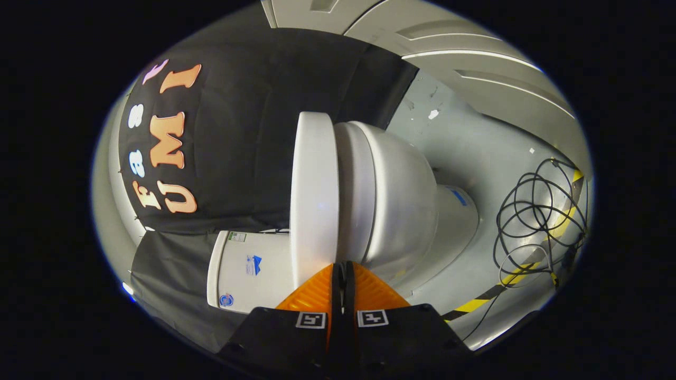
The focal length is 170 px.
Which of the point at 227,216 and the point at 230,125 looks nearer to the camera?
the point at 230,125

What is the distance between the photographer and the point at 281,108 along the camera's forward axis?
740mm

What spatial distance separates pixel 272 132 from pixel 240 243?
673 millimetres

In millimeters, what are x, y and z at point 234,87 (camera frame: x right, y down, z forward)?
(-542, -630, 554)

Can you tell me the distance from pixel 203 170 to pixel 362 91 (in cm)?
111.0

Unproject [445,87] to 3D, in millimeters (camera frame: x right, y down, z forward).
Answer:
(446, -548, 502)

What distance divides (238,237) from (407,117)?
973mm

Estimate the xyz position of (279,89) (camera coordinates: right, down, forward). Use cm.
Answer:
(-31.5, -61.3, 65.3)

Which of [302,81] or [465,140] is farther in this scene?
[302,81]

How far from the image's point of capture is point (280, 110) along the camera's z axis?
74.6 centimetres

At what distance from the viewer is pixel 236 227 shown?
122.9cm

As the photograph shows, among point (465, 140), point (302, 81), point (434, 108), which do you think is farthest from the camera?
point (302, 81)

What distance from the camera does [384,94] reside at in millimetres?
803

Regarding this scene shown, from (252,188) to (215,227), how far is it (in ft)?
2.037

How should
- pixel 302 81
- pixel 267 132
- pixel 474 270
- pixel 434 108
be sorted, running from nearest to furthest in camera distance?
pixel 474 270 → pixel 434 108 → pixel 302 81 → pixel 267 132

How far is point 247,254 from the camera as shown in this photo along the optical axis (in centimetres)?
46.6

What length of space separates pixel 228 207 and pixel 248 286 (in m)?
1.026

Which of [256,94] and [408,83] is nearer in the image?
[256,94]

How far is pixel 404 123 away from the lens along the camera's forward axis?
0.784 meters

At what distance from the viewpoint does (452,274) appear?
0.438 m

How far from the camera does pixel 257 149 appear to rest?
2.875ft

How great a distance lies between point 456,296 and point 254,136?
1.228 meters

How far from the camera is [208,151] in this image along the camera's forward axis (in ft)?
2.490
